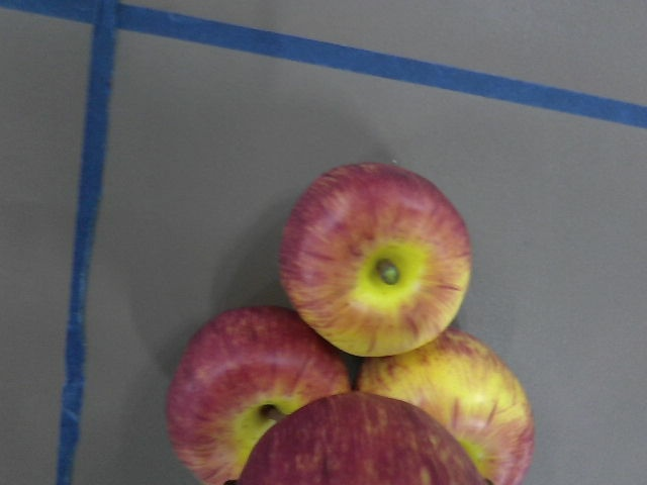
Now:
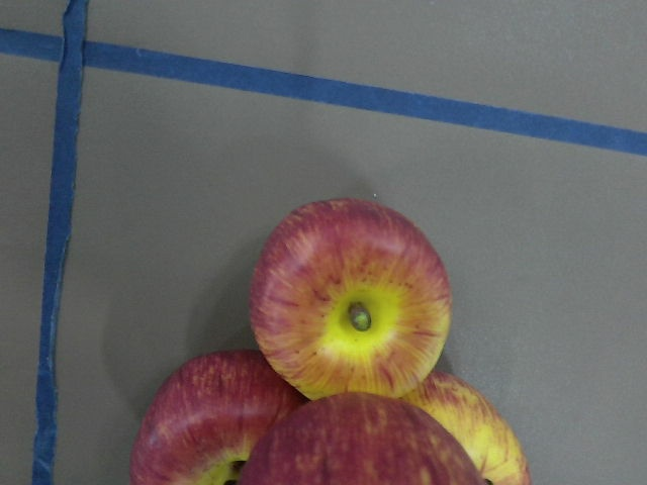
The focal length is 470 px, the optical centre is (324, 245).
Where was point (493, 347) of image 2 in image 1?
[500, 308]
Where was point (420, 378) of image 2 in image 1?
[441, 328]
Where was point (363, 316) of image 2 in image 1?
[392, 271]
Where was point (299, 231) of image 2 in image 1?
[335, 191]
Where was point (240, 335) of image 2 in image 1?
[263, 294]
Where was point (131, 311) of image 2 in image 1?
[160, 269]
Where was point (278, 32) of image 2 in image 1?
[307, 0]
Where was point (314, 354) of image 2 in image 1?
[346, 305]
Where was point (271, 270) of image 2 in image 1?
[308, 227]
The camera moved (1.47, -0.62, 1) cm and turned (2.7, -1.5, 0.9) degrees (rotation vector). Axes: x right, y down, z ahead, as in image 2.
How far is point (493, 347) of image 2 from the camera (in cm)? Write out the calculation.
In image 1: (500, 308)
Lens distortion: small
Without the rotation = (500, 308) rotated by (-2.7, 1.5, -0.9) degrees = (517, 329)
Disparity in x = 517 - 493 = 24 px
Pixels from centre = 517 - 324 = 193 px
Depth = (focal length · move right - pixels from centre · move ahead) / disparity = (470 · 1.47 - 193 · 1) / 24 = (690.9 - 193) / 24 = 497.9 / 24 = 20.7 cm
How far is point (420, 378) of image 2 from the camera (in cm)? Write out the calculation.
In image 1: (441, 328)
Lens distortion: small
Without the rotation = (441, 328) rotated by (-2.7, 1.5, -0.9) degrees = (457, 350)
Disparity in x = 457 - 420 = 37 px
Pixels from centre = 457 - 324 = 133 px
Depth = (focal length · move right - pixels from centre · move ahead) / disparity = (470 · 1.47 - 133 · 1) / 37 = (690.9 - 133) / 37 = 557.9 / 37 = 15.1 cm
